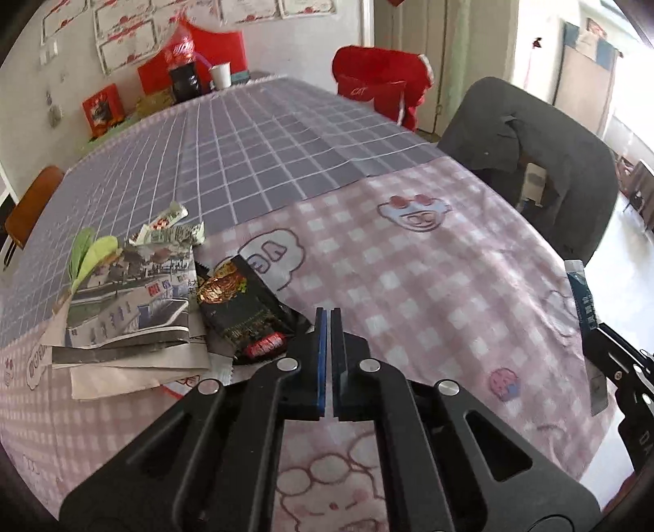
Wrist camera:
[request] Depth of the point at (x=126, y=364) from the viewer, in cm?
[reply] Roughly 10.5 cm.
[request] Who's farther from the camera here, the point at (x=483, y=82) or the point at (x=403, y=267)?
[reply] The point at (x=483, y=82).
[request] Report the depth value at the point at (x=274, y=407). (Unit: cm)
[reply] Roughly 5.9 cm.
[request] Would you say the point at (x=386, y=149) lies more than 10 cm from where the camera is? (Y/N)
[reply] Y.
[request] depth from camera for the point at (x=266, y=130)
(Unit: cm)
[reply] Roughly 33.9 cm.
